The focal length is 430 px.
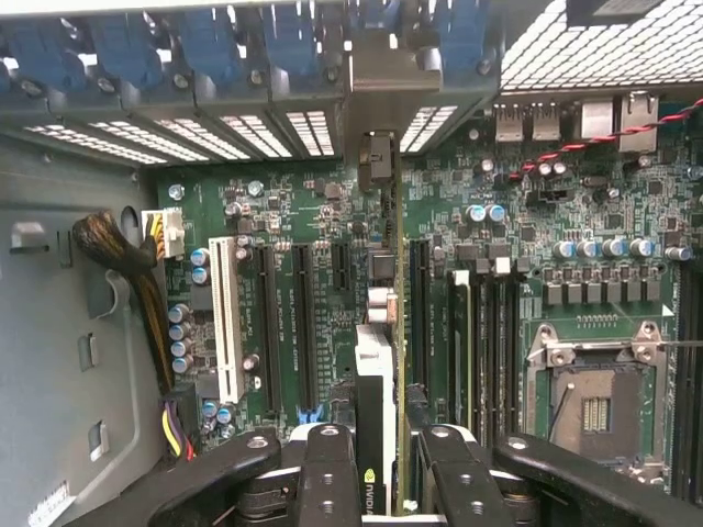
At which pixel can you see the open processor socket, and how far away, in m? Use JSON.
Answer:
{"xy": [592, 401], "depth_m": 0.235}

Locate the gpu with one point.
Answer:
(375,374)

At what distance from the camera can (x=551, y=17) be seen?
11.6 centimetres

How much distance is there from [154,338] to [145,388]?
25 millimetres

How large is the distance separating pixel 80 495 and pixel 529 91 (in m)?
0.248

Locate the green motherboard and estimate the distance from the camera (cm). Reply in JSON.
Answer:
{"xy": [298, 220], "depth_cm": 22.8}

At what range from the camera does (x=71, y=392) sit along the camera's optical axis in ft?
0.541

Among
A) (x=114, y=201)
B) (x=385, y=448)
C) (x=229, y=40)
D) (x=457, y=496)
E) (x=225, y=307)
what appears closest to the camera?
(x=457, y=496)

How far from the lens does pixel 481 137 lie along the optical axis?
0.715 ft

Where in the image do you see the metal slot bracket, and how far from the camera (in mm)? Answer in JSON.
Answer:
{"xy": [393, 73], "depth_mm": 110}

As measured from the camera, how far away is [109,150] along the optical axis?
175mm

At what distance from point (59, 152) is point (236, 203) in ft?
0.271

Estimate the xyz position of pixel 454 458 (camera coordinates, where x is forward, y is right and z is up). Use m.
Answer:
(0.094, 0.023, -0.042)

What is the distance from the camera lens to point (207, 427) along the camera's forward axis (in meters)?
0.227

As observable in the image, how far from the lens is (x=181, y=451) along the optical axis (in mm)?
191

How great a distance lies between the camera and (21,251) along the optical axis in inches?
5.59

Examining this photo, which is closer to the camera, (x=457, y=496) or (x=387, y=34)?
(x=457, y=496)

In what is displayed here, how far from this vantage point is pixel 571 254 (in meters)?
0.219

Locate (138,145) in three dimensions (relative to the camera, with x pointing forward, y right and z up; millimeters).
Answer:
(168, -83, 48)

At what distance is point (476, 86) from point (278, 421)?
7.71 inches

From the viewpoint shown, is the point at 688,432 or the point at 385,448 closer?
the point at 385,448
